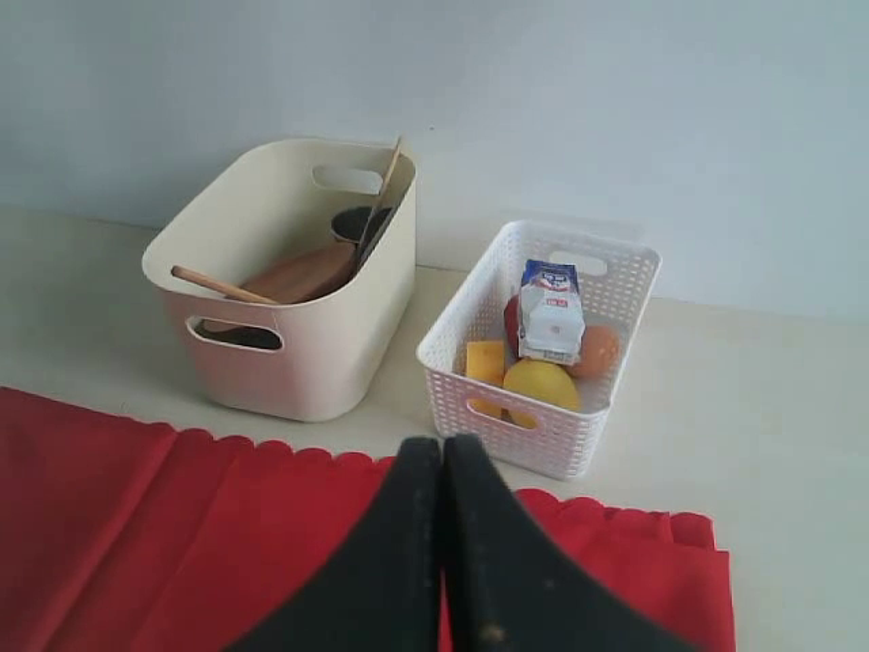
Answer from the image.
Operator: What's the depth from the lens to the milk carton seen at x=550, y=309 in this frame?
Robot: around 53.3 cm
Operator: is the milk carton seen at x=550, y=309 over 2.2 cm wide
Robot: yes
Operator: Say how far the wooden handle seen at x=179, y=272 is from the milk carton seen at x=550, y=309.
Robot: around 27.8 cm
